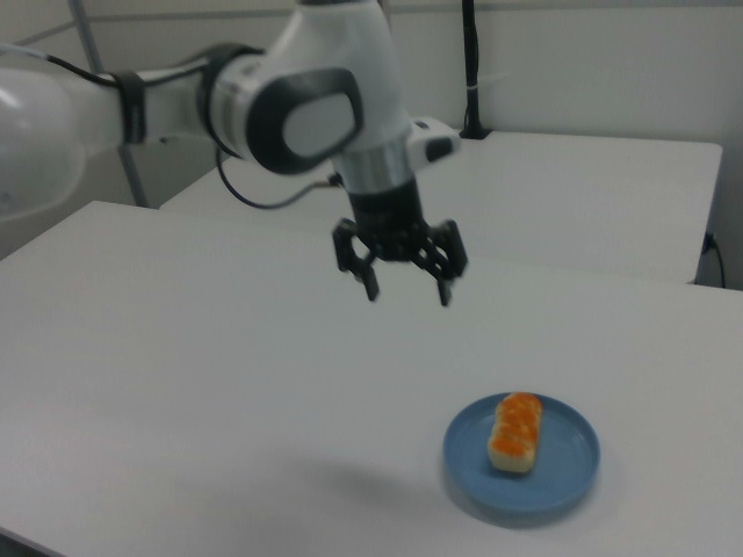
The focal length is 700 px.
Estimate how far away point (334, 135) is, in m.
0.623
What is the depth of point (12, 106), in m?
0.482
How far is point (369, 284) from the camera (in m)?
0.831
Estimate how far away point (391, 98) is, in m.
0.661
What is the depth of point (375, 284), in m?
0.846
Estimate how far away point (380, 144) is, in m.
0.677
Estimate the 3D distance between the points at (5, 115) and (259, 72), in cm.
21.5
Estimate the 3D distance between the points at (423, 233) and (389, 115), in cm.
14.2
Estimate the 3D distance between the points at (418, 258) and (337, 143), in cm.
18.9
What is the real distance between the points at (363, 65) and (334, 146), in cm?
7.7
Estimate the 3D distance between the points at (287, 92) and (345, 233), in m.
0.232
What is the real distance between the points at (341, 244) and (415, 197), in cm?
11.3
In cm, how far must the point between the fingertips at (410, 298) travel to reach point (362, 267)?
7.0
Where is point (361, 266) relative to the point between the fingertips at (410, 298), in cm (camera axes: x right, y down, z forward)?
-5.7, -3.8, -2.1
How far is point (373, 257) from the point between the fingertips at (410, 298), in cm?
7.8
